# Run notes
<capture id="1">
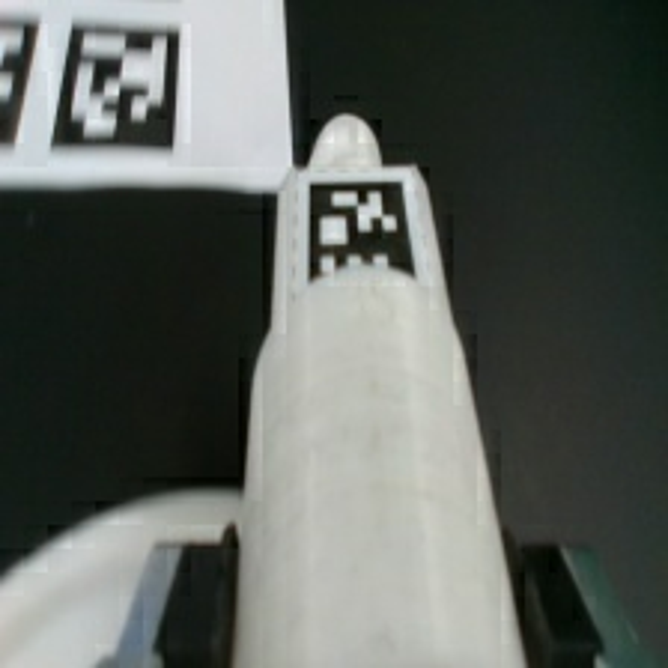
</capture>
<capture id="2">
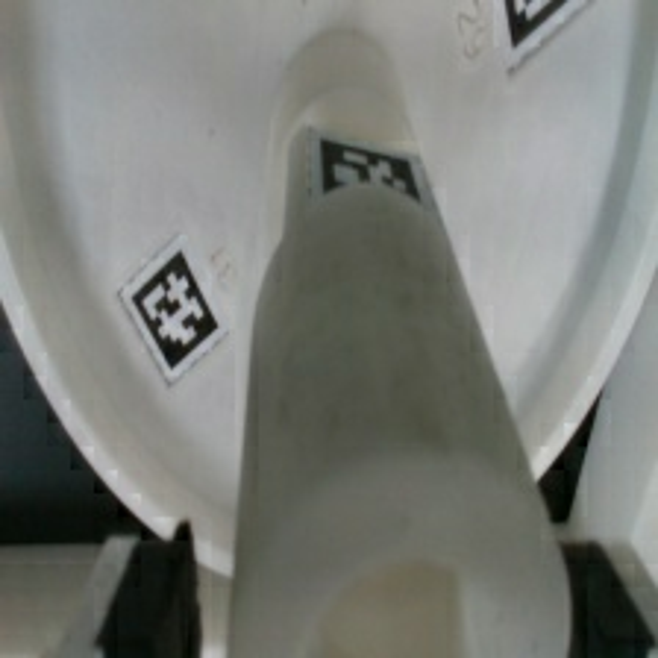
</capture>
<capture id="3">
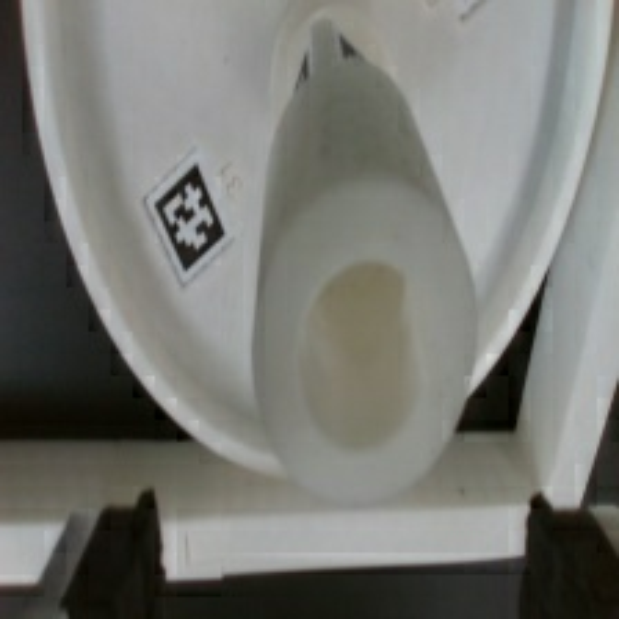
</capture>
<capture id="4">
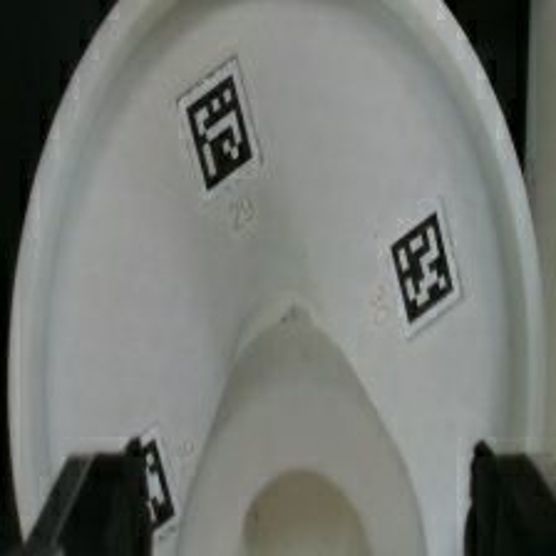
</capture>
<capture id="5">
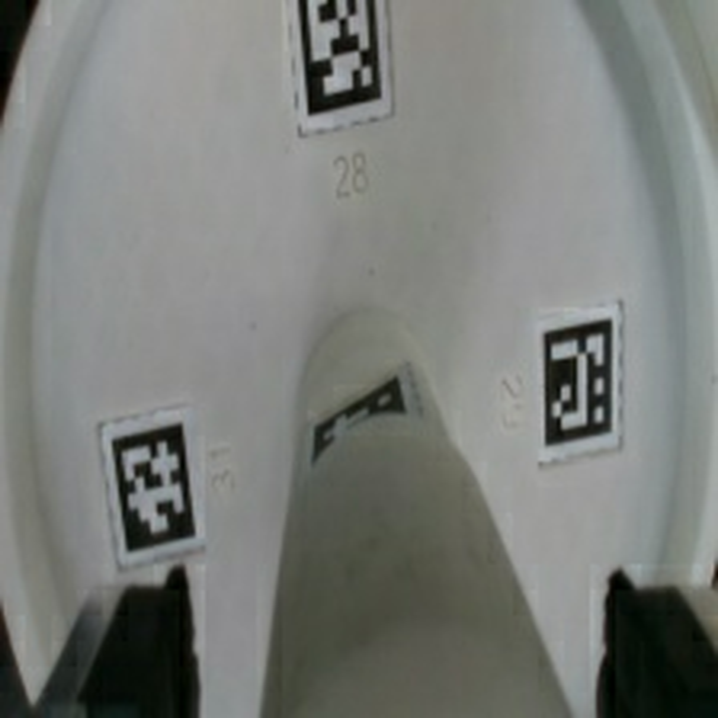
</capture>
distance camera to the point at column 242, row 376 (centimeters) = 14.4
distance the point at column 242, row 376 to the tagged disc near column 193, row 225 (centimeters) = 2.7
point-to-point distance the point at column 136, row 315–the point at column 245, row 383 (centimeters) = 3.1
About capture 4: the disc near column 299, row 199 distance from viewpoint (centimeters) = 15.9
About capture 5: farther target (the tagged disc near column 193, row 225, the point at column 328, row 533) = tagged disc near column 193, row 225
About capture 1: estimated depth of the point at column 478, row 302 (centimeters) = 19.5
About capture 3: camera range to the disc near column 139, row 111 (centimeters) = 16.3
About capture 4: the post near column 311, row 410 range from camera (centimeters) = 6.5
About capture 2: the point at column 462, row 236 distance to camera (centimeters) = 15.6
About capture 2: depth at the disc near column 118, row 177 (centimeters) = 13.9
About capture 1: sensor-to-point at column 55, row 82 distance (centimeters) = 19.7
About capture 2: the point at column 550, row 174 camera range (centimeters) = 15.0
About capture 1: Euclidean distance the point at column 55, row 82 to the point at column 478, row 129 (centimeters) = 18.9
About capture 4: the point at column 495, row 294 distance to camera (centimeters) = 16.5
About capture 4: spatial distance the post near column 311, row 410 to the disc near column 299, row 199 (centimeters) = 9.9
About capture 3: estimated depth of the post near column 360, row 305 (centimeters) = 9.6
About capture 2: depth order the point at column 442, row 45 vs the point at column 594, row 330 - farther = point at column 594, row 330
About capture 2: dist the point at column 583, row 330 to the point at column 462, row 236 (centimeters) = 4.7
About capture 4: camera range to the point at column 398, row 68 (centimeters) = 15.9
